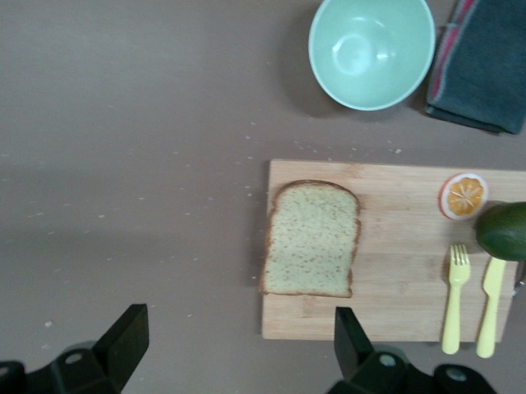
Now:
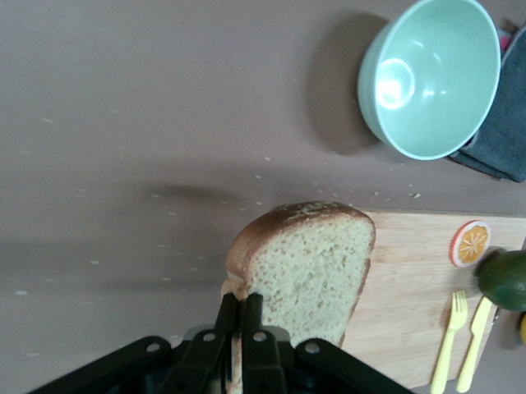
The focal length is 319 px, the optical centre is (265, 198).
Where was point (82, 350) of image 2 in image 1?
[136, 261]
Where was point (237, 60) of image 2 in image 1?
[223, 53]
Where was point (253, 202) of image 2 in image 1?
[245, 157]
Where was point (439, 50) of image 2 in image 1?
[384, 20]
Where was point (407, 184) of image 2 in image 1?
[385, 140]
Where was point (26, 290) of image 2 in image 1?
[102, 215]
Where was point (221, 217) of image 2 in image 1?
[222, 169]
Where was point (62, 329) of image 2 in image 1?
[123, 244]
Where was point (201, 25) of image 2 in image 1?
[197, 33]
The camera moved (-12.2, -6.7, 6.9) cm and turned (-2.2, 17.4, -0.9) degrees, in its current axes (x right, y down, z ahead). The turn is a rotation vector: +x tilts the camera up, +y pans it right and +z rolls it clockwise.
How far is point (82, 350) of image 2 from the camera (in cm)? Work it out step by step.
Same point in image 1: (136, 261)
Lens distortion: small
Without the rotation = (136, 261) rotated by (2.2, -17.4, 0.9) degrees = (3, 256)
Disparity in y = 256 − 350 = -94 px
Pixels from centre = 256 − 198 = 58 px
Depth = (focal length × move down − pixels from centre × move ahead) / disparity = (319 × (-6.7) − 58 × 6.9) / (-94) = (-2137.3 − 400.2) / (-94) = -2537.5 / (-94) = 27.0 cm
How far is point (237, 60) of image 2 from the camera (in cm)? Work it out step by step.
Same point in image 1: (223, 53)
Lens distortion: small
Without the rotation = (223, 53) rotated by (2.2, -17.4, 0.9) degrees = (118, 22)
Disparity in x = 118 − 237 = -119 px
Pixels from centre = 118 − 265 = -147 px
Depth = (focal length × move right − pixels from centre × move ahead) / disparity = (319 × (-12.2) − (-147) × 6.9) / (-119) = (-3891.8 − (-1014.3)) / (-119) = -2877.5 / (-119) = 24.2 cm
